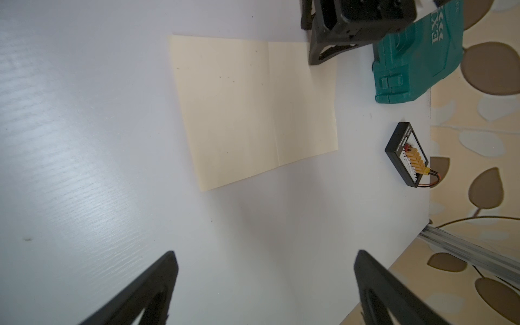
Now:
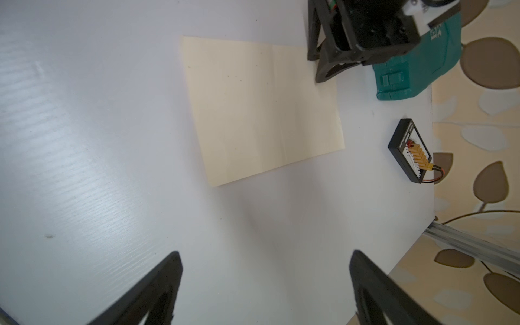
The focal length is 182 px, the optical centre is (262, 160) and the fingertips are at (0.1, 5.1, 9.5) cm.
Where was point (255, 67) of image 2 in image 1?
[250, 65]
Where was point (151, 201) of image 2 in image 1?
[139, 204]
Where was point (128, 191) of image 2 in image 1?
[113, 192]
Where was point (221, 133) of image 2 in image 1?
[212, 135]
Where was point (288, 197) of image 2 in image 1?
[283, 199]
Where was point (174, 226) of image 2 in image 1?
[163, 228]
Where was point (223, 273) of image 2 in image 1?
[217, 274]
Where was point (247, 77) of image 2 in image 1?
[241, 76]
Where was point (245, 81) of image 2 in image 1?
[239, 81]
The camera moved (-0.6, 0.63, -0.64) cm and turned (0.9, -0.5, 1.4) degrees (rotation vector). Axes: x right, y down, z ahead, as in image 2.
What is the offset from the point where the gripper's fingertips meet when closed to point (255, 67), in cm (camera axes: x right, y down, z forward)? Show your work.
In image 1: (250, 65)
Lens distortion: small
Corrected for the turn = (250, 65) rotated by (-0.9, 0.5, -1.4) degrees = (249, 69)
Disparity in x = 249 - 255 = -6 px, too small to triangulate
Estimated depth: about 22.1 cm
Right of the camera: about -0.9 cm
Down from the camera: about -10.5 cm
Offset = (right, down, depth) - fingertips = (-0.9, -10.5, 22.1) - (0.1, 5.1, 9.5) = (-1.0, -15.6, 12.6) cm
Between the fingers? no
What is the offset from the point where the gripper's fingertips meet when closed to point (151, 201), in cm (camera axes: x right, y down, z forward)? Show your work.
In image 1: (139, 204)
Lens distortion: small
Corrected for the turn = (139, 204) rotated by (-0.9, 0.5, -1.4) degrees = (142, 210)
Disparity in x = 142 - 151 = -9 px, too small to triangulate
Estimated depth: about 18.6 cm
Right of the camera: about -11.3 cm
Down from the camera: about 4.0 cm
Offset = (right, down, depth) - fingertips = (-11.3, 4.0, 18.6) - (0.1, 5.1, 9.5) = (-11.4, -1.1, 9.1) cm
Between the fingers? no
